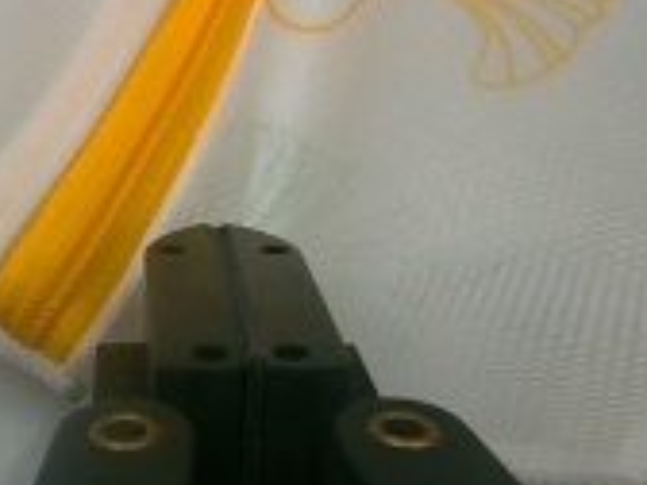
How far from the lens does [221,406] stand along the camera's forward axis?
7.7cm

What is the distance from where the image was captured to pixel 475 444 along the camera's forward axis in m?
0.073

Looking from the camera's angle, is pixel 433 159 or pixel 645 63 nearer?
pixel 433 159

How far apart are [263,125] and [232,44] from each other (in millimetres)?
16

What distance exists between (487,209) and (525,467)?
35 millimetres

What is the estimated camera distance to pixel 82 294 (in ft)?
0.313

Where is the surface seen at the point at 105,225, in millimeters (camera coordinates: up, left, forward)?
(2, 27, 100)

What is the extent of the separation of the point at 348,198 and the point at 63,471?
0.202 ft

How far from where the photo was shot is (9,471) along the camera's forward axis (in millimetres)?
95

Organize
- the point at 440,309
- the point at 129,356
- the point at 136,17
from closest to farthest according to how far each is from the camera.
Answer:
the point at 129,356
the point at 440,309
the point at 136,17

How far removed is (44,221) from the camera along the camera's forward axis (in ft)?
0.322

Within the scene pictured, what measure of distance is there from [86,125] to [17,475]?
0.048 metres

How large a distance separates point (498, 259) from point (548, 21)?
49mm

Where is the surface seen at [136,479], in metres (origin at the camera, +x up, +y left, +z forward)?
(-0.019, 0.015, 0.064)

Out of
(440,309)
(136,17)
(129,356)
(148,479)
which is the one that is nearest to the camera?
(148,479)

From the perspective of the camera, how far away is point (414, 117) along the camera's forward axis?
12.7cm

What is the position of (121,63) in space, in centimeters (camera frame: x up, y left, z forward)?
(2.7, 3.1, 12.6)

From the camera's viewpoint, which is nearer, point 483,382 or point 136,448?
point 136,448

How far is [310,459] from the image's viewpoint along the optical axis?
0.079m

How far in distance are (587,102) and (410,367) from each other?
0.054 metres

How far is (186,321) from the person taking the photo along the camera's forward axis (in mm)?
83

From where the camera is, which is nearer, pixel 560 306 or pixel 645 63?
pixel 560 306

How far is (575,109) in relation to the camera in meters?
0.133
